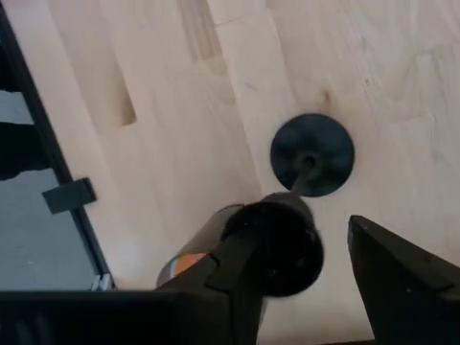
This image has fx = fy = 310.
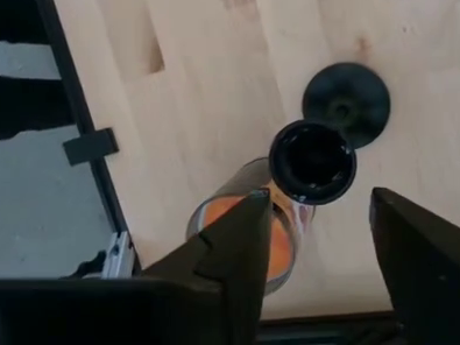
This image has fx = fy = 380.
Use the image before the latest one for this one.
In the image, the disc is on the right.
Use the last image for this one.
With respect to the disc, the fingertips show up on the left side of the frame.
